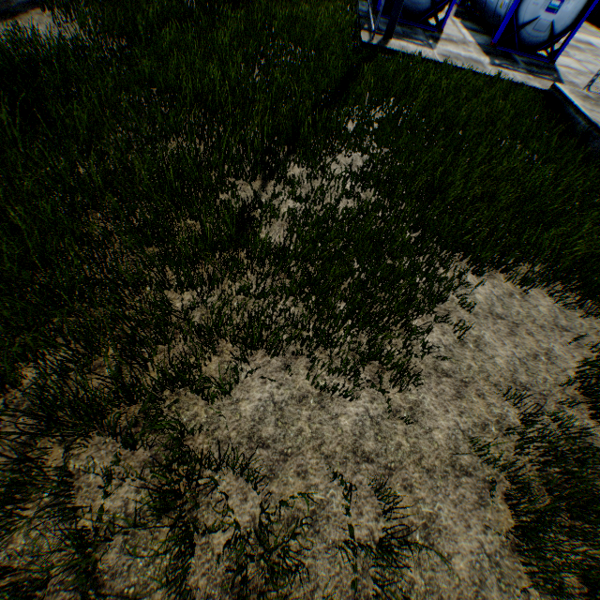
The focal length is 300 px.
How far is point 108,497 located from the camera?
2.35 meters

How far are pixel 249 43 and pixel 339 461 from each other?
31.1 ft

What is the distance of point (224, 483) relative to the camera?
253cm

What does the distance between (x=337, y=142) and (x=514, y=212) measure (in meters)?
3.40

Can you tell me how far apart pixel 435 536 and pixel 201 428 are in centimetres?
222

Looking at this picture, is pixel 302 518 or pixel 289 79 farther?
pixel 289 79

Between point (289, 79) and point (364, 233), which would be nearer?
point (364, 233)

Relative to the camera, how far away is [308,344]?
3254 mm

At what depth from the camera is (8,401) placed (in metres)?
2.59

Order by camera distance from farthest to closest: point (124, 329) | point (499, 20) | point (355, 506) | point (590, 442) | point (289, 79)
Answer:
point (499, 20)
point (289, 79)
point (590, 442)
point (124, 329)
point (355, 506)

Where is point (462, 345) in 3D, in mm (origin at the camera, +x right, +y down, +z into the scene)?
(2059, 575, 3797)

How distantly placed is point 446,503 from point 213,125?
6442mm

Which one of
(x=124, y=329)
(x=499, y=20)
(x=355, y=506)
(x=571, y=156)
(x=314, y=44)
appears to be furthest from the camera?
(x=499, y=20)

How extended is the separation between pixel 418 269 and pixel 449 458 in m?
2.49

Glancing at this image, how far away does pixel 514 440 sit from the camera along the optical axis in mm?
3207

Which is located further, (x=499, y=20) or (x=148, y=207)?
(x=499, y=20)

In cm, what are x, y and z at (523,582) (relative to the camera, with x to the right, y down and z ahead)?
(187, 237, 251)

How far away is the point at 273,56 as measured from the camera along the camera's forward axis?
24.9 ft

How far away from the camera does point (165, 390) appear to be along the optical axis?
9.41 feet

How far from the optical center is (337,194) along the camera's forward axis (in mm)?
4816

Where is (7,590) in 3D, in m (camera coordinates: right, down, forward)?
(-1.86, 1.84, 1.90)

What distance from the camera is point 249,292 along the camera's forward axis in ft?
11.4

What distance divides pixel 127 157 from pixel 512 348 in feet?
19.0
